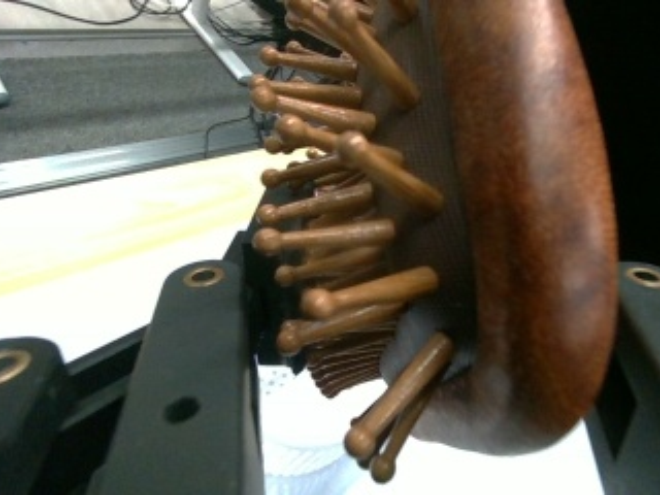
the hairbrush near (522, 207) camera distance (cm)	5.5
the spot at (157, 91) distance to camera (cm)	150.5
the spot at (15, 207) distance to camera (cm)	37.1
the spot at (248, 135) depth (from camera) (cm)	154.0
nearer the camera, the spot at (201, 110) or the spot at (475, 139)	spot at (475, 139)
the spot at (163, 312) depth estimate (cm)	7.6
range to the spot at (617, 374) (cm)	7.0
